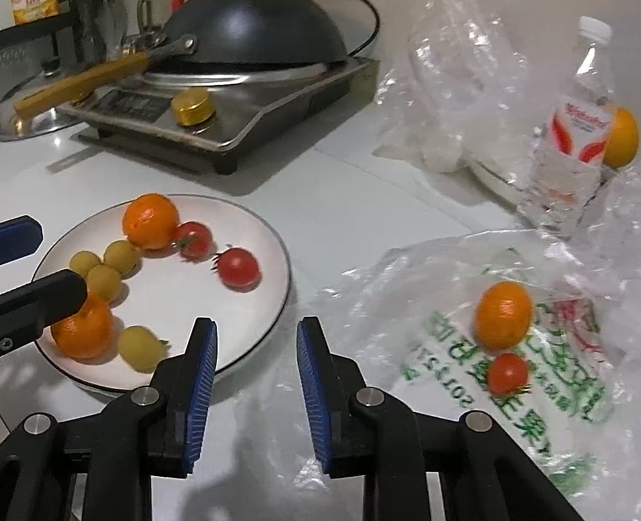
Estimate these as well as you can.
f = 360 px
Comparing point (555, 204) and point (406, 328), the more distant object is point (555, 204).
Of point (211, 232) and point (486, 331), the lower depth value goes to point (486, 331).
Subtracting the depth of point (102, 246) from that of point (258, 167) gives 144 millimeters.
In this image, the depth of point (531, 82) is roughly 282 millimeters.
